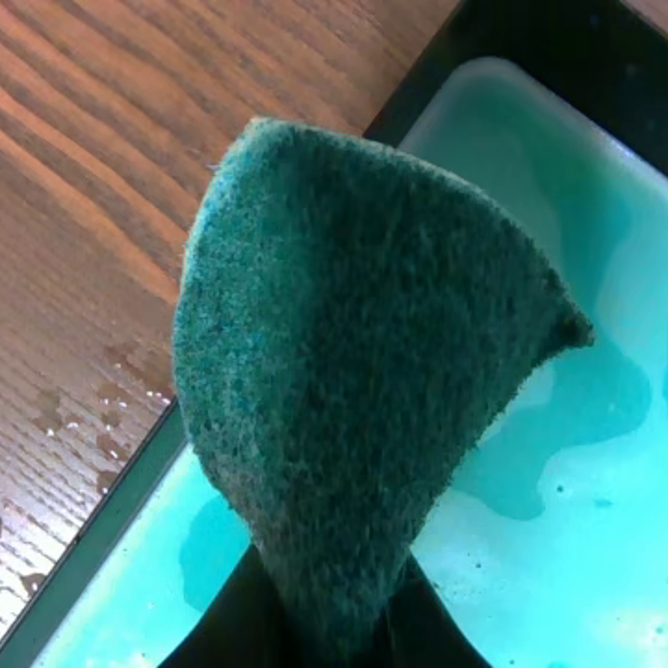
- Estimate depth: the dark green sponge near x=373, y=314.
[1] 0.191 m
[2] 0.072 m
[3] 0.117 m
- 2
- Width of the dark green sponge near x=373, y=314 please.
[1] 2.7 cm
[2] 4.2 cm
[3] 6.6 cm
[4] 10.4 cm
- 2
